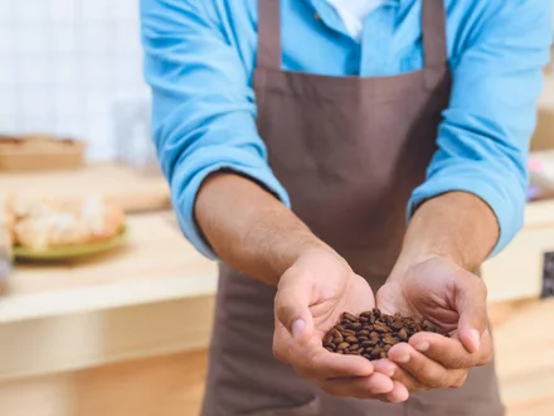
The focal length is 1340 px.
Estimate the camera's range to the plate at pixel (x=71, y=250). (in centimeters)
I'd estimate 242.1 cm.
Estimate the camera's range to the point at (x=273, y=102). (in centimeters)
I'd estimate 212.6 cm.
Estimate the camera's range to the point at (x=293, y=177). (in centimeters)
I'd estimate 215.3 cm.
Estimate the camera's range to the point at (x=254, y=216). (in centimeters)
I'd estimate 189.5 cm.
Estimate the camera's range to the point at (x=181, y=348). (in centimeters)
I'd estimate 239.3 cm.
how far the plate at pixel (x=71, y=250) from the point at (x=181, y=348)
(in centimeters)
Best guess: 27.0 cm.
